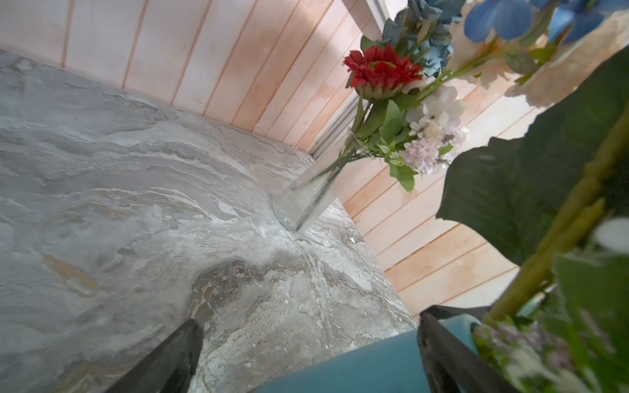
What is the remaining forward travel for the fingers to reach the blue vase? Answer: Around 1.4 cm forward.
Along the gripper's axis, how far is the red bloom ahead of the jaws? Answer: 22.3 cm from the fingertips.
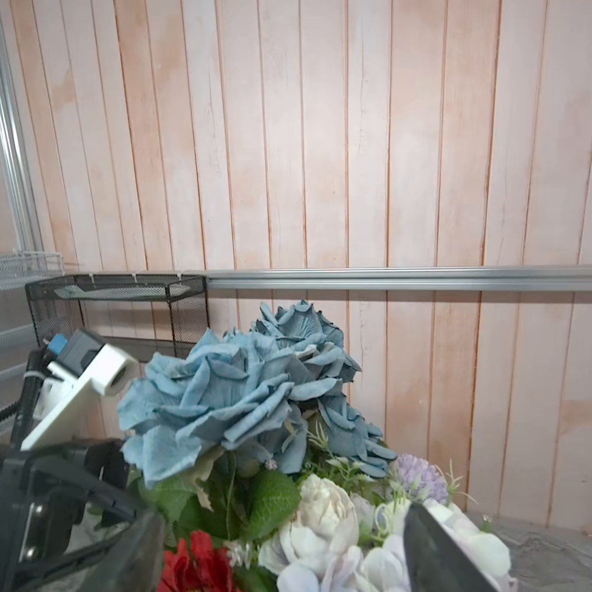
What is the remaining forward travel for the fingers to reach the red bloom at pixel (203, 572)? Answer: Around 4.5 cm forward.
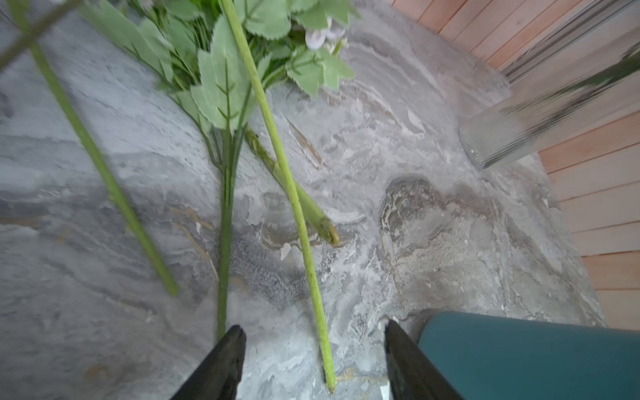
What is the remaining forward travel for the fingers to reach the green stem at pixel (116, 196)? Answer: Around 5.8 cm forward.
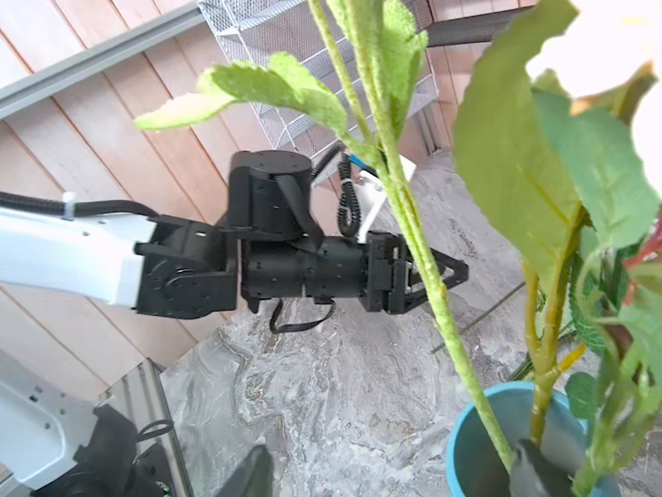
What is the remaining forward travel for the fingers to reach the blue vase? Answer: Around 6.9 cm forward.
